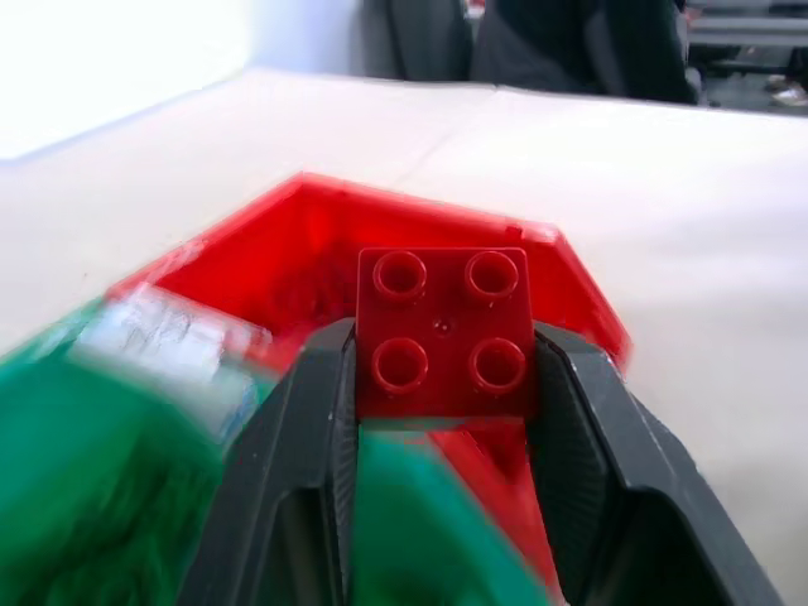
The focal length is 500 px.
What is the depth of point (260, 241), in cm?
25.3
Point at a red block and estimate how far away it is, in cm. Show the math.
Pixel: (445, 325)
Edges: (356, 333), (532, 333)
Apparent size = 532 - 356 = 176 px
Real size ≈ 3.2 cm
Distance from the camera = focal length × real size / apparent size = 500 × 3.2 / 176 = 9.1 cm
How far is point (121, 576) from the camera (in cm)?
17.0
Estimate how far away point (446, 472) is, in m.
0.109
